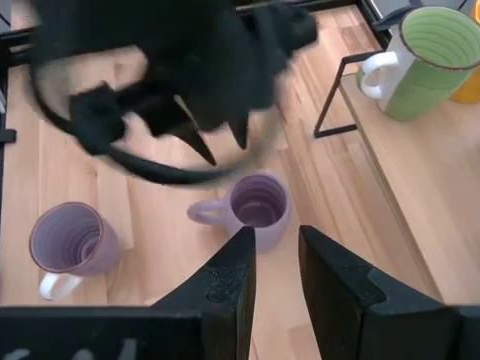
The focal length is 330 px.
Would a robot be mistaken if it reported that the green mug located at 428,78 appears left of the handle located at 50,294 in the camera image?

Yes.

Suppose a hand passes sideways just in front of the lens, blocking the green mug located at 428,78 later than the handle. From which side, right or left, did it enter?

Left.

Moving the ribbed lilac mug located at 75,248 away from the photo's centre by pulling: which side is the puller on, left or right?

Left.

Which side of centre would the ribbed lilac mug located at 75,248 appear on in a copy of this photo wrongly mirrored left-to-right twice, right or left?

Left.

